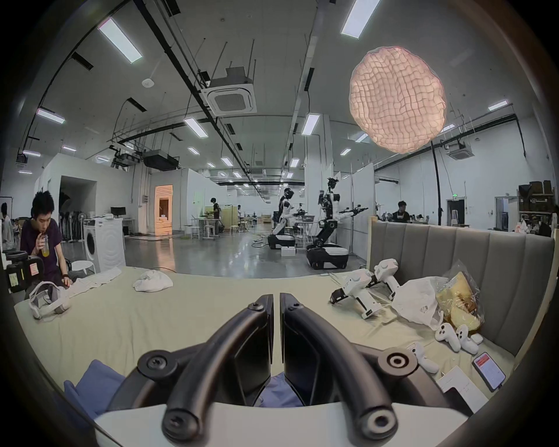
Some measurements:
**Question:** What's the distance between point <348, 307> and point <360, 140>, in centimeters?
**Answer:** Around 778.8 cm.

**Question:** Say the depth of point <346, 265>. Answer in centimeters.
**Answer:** Around 270.8 cm.

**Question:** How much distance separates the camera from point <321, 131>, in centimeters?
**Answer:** Around 578.3 cm.

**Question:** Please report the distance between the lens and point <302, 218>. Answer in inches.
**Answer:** Around 166.8 in.

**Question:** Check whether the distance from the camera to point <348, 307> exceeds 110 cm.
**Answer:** No.

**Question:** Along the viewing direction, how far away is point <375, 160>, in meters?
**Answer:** Around 7.360 m.

